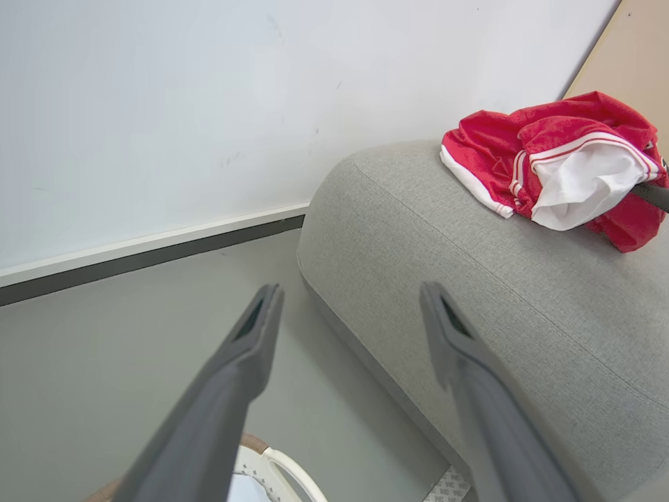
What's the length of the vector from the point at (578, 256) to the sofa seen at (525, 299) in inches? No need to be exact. 4 inches
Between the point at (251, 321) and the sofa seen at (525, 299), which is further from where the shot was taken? the sofa seen at (525, 299)
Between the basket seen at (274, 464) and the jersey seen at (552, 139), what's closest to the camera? the basket
